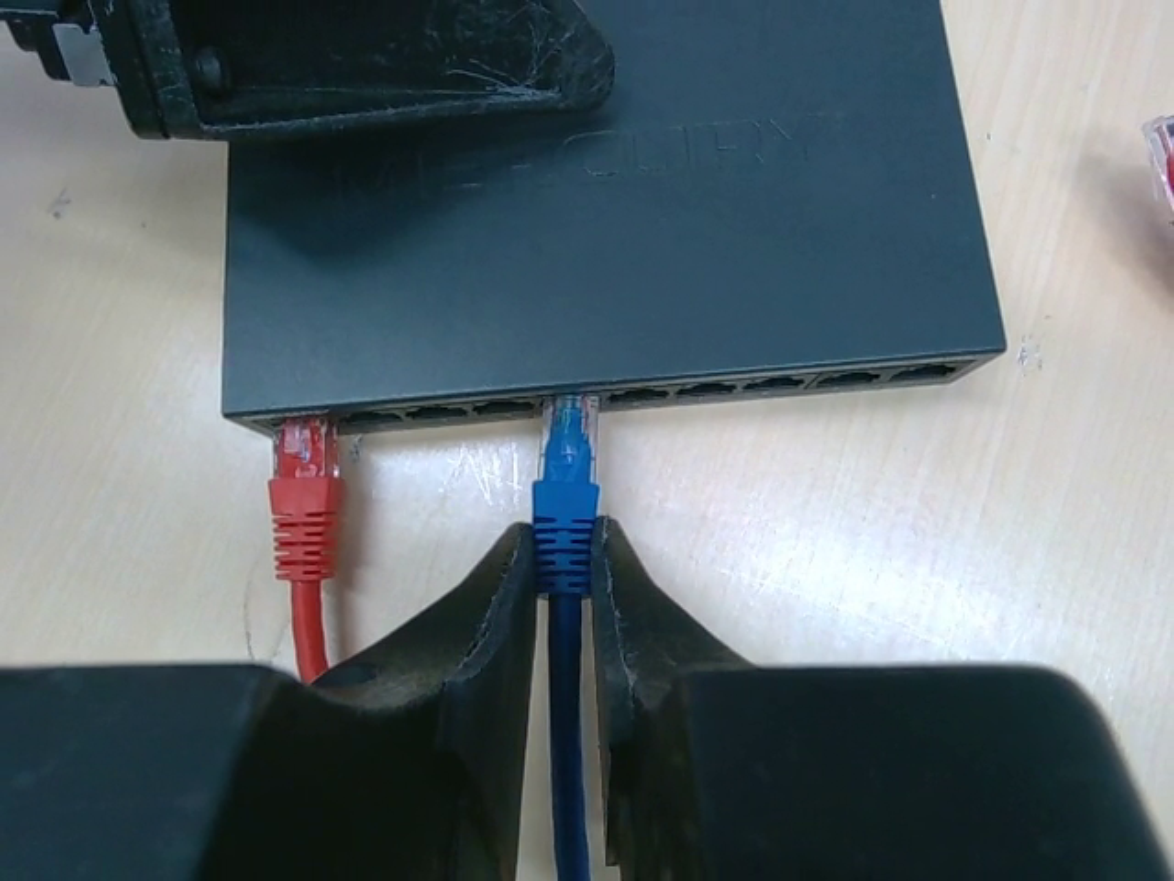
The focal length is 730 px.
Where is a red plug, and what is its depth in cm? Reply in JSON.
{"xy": [307, 485], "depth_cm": 14.8}
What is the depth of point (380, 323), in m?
0.146
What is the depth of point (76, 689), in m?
0.034
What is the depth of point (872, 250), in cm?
14.7
